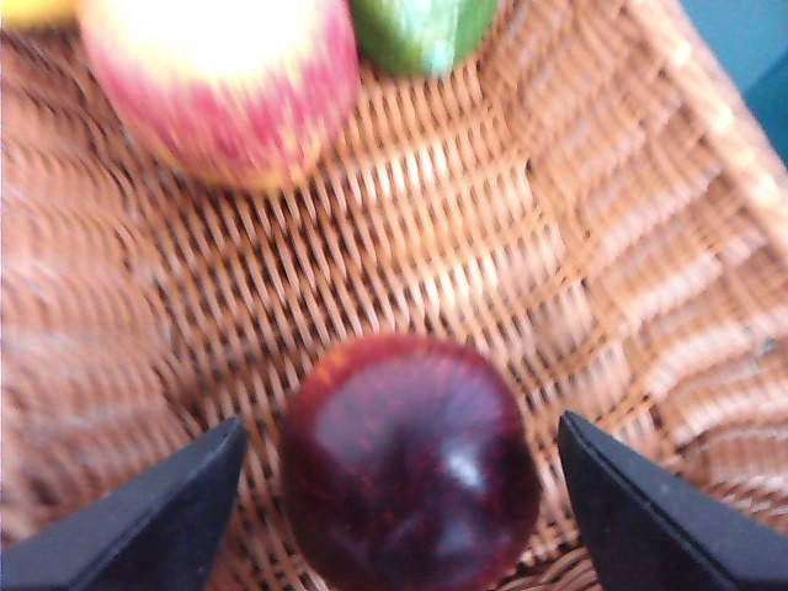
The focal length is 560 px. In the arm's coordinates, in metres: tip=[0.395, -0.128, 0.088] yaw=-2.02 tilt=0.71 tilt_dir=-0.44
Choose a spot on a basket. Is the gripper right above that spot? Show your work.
Basket: pixel (564, 206)
Going straight down, the gripper lands at: (407, 430)
Error right in the image: about 0.052 m
Error up in the image: about 0.076 m
Image right, in the arm's axes = (cos(yaw), sin(yaw)) = (cos(-2.02), sin(-2.02)) = (-0.434, -0.901)
Image up, in the arm's axes = (-sin(yaw), cos(yaw)) = (0.901, -0.434)
Move = error right * image right + error up * image up = 0.052 * (-0.434, -0.901) + 0.076 * (0.901, -0.434) = (0.046, -0.080) m
New position = tip + move = (0.395, -0.128) + (0.046, -0.080) = (0.441, -0.208) m
Length of the move = sqrt(0.046^2 + (-0.080)^2) = 0.092 m
Lined up (within 0.02 m)? 0.092 >= 0.02, so no
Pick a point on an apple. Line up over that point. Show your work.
Apple: pixel (411, 483)
Going straight down, the gripper lands at: (407, 430)
Error right in the image: about 0.001 m
Error up in the image: about -0.012 m
Image right, in the arm's axes = (cos(yaw), sin(yaw)) = (cos(-2.02), sin(-2.02)) = (-0.434, -0.901)
Image up, in the arm's axes = (-sin(yaw), cos(yaw)) = (0.901, -0.434)
Move = error right * image right + error up * image up = 0.001 * (-0.434, -0.901) + (-0.012) * (0.901, -0.434) = (-0.011, 0.004) m
New position = tip + move = (0.395, -0.128) + (-0.011, 0.004) = (0.384, -0.124) m
Length of the move = sqrt((-0.011)^2 + 0.004^2) = 0.012 m
Lined up before moving (within 0.02 m)? 0.012 < 0.02, so yes
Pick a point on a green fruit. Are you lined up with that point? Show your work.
Green fruit: pixel (406, 36)
Going straight down, the gripper lands at: (407, 430)
Error right in the image: about 0.000 m
Error up in the image: about 0.112 m
Image right, in the arm's axes = (cos(yaw), sin(yaw)) = (cos(-2.02), sin(-2.02)) = (-0.434, -0.901)
Image up, in the arm's axes = (-sin(yaw), cos(yaw)) = (0.901, -0.434)
Move = error right * image right + error up * image up = 0.000 * (-0.434, -0.901) + 0.112 * (0.901, -0.434) = (0.101, -0.049) m
New position = tip + move = (0.395, -0.128) + (0.101, -0.049) = (0.496, -0.177) m
Length of the move = sqrt(0.101^2 + (-0.049)^2) = 0.112 m
Lined up (within 0.02 m)? 0.112 >= 0.02, so no
